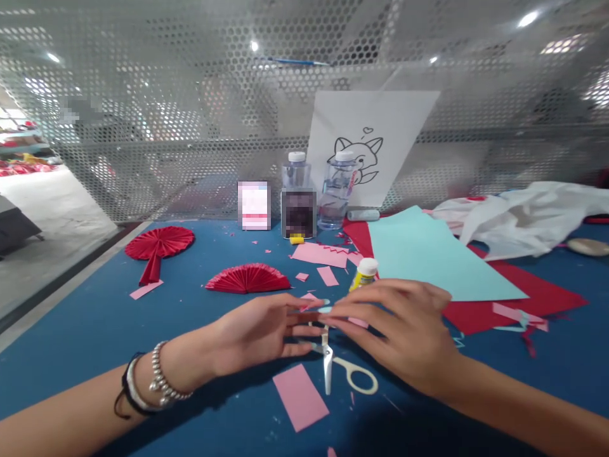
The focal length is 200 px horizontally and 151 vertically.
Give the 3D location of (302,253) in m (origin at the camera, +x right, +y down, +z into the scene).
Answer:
(-0.007, 0.070, 0.429)

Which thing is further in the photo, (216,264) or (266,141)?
(266,141)

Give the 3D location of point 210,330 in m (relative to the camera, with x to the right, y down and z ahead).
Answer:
(-0.082, 0.118, 0.162)

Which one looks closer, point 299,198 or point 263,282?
point 263,282

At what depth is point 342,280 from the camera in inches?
14.67

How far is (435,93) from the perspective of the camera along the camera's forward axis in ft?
1.26

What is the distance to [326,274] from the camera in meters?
0.38

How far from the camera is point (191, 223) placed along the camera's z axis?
52.4 centimetres

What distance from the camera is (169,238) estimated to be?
42.5 centimetres

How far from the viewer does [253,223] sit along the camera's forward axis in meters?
0.51

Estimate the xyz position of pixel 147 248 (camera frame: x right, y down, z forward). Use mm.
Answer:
(-343, 60, 384)

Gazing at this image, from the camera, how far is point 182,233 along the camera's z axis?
0.45 m

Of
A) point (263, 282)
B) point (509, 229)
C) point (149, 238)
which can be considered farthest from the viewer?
point (509, 229)

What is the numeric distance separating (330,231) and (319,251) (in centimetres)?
10.3

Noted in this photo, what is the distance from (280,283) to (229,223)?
0.989ft

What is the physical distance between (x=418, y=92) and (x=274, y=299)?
49.7cm

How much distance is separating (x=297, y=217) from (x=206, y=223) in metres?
0.28

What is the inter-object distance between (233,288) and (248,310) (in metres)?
0.15

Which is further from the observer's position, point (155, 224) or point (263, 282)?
point (155, 224)

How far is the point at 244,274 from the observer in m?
0.34

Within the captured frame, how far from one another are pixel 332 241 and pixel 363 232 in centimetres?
8.8

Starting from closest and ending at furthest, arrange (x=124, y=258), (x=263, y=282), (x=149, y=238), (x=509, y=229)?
1. (x=263, y=282)
2. (x=124, y=258)
3. (x=149, y=238)
4. (x=509, y=229)

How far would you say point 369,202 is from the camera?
1.829 ft
